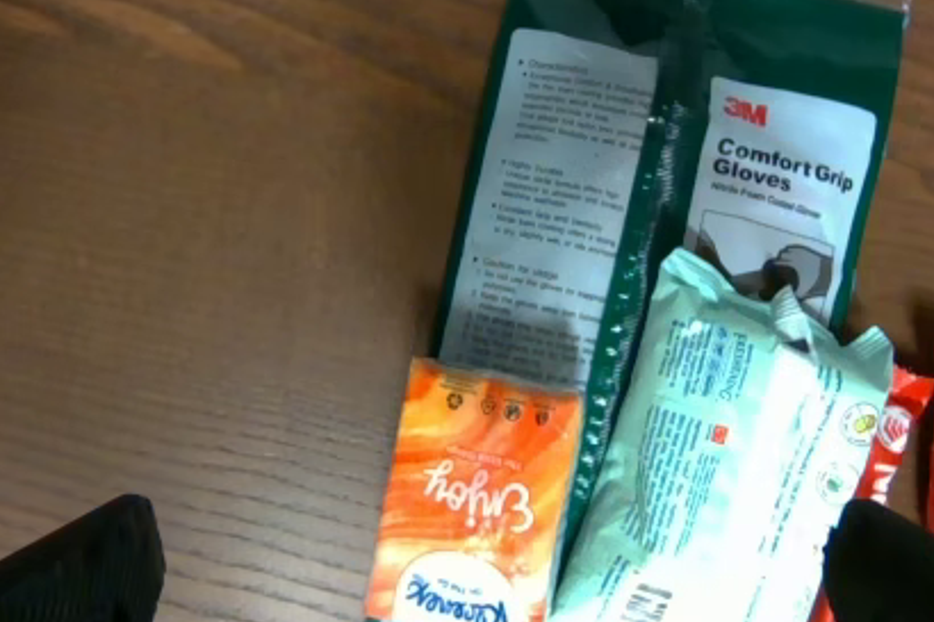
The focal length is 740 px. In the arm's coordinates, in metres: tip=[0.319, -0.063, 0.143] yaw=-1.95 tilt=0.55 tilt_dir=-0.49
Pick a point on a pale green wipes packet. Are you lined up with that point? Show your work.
Pale green wipes packet: pixel (739, 447)
Where the gripper would land: (456, 437)
Gap right in the image ≈ 0.082 m
Gap up in the image ≈ -0.004 m
Image right, in the arm's axes = (cos(yaw), sin(yaw)) = (cos(-1.95), sin(-1.95)) = (-0.370, -0.929)
Image up, in the arm's axes = (-sin(yaw), cos(yaw)) = (0.929, -0.370)
Move = gap right × image right + gap up × image up = 0.082 × (-0.370, -0.929) + (-0.004) × (0.929, -0.370) = (-0.034, -0.075) m
Goal = tip + move = (0.319, -0.063) + (-0.034, -0.075) = (0.285, -0.138) m
Distance to move = √((-0.034)² + (-0.075)²) = 0.082 m
Lined up (within 0.02 m)? 0.082 ≥ 0.02, so no
